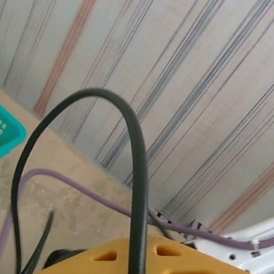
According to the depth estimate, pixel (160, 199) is 0.88m from the camera.
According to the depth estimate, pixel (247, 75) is 0.68m from the camera.
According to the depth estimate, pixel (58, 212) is 0.68m from the camera.
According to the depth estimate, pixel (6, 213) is 0.62m from the camera.
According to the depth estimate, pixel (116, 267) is 0.08m from the camera.
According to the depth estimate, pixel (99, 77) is 0.81m from the camera.
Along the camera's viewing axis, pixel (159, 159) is 0.83m out.
